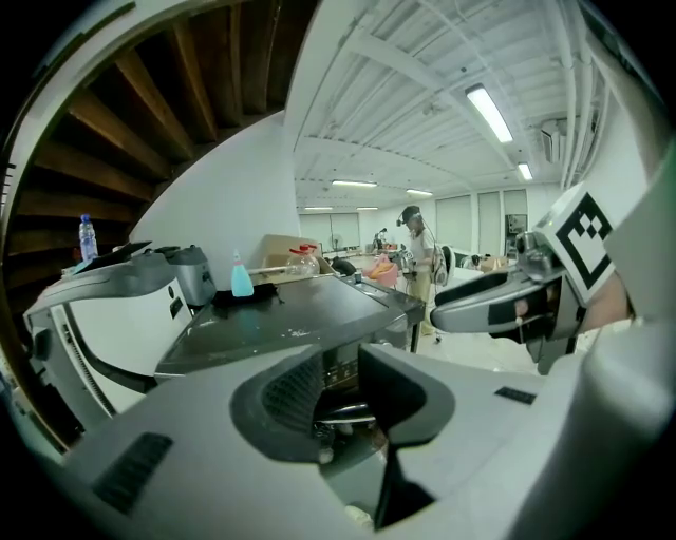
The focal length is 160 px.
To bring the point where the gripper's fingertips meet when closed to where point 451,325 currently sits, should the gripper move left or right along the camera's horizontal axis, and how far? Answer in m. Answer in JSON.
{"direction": "right", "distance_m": 0.090}

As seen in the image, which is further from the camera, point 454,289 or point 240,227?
point 240,227

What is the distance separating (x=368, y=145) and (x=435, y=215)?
13.723 ft

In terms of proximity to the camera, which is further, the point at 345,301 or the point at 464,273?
the point at 464,273

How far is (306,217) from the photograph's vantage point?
20.222 ft

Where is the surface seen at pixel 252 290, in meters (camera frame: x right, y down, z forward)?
(-0.343, 0.087, 0.575)

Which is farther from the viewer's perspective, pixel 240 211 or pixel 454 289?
pixel 240 211

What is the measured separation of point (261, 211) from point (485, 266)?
4.896 metres

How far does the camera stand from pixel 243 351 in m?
0.271

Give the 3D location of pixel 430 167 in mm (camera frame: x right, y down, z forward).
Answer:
(2138, -2426, 3139)

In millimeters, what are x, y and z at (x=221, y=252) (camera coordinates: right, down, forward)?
(-1148, -153, 1324)

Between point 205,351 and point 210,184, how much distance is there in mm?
1603

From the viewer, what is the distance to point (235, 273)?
54.4cm

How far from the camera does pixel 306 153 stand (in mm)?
2552

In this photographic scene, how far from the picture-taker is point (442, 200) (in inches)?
198.49

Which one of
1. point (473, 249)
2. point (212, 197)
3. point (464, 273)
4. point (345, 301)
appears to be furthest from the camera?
point (473, 249)

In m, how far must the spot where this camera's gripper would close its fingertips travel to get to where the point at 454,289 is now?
0.166

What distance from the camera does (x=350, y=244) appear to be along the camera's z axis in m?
6.009

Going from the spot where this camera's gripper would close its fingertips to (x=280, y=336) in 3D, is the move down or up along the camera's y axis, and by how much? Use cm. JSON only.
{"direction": "down", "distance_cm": 9.9}

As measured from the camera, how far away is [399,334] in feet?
1.247

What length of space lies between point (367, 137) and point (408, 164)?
138.9 centimetres

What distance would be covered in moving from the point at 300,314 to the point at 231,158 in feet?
5.569

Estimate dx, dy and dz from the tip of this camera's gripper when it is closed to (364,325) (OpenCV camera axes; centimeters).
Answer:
(4.8, 7.9, 24.6)

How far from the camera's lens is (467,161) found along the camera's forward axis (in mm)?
2640

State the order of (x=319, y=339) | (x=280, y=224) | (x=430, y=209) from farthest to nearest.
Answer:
(x=430, y=209)
(x=280, y=224)
(x=319, y=339)

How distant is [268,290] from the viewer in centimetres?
61.5

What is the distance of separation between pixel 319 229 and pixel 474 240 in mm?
5692
